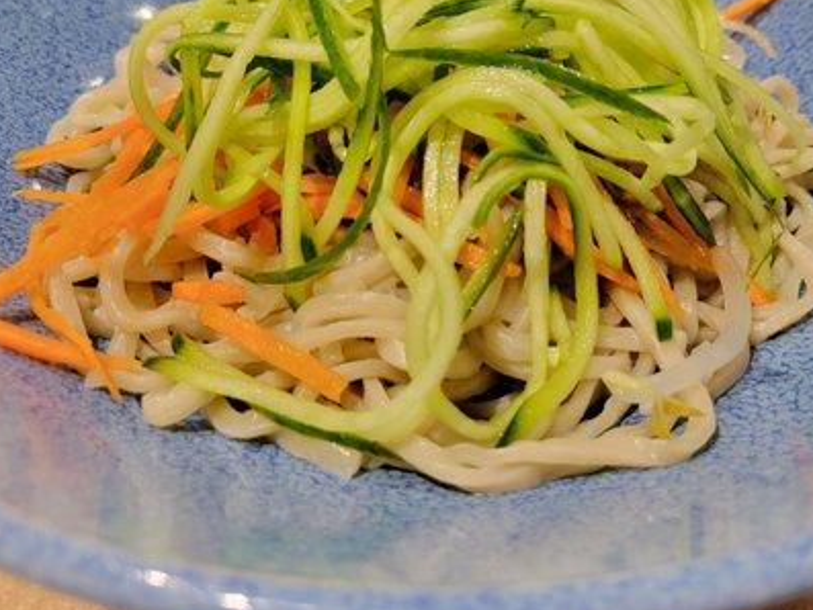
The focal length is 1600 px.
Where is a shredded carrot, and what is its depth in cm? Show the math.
Location: (82, 140)
Edge pixels: (13, 164), (173, 107)
Span in the image = √((173 − 13)² + (164 − 107)²) = 170 px
Actual span ≈ 3.7 cm
Depth = focal length × actual span ÷ span in the image = 1600 × 3.7 ÷ 170 = 34.8 cm
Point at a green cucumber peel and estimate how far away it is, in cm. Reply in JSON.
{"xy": [379, 158], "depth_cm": 30.7}
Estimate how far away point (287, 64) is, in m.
0.32
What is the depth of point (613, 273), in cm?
32.4
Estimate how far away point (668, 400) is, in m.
0.31
